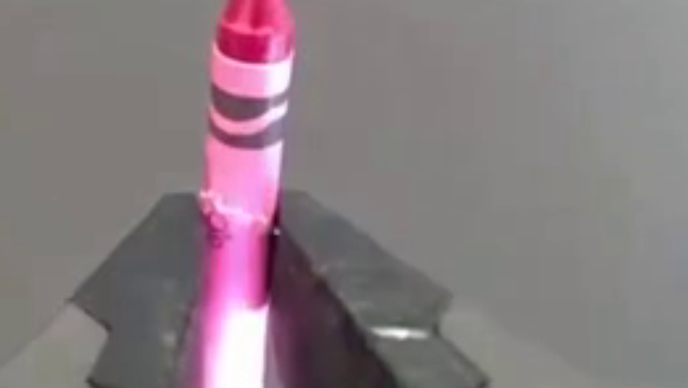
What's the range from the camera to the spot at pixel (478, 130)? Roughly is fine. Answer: 36 centimeters.
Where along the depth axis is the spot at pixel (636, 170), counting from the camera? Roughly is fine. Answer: 37 centimeters.
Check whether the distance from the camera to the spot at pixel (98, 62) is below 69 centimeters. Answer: Yes.
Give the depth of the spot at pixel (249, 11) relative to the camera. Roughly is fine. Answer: 10 centimeters.
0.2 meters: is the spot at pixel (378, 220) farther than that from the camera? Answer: Yes.
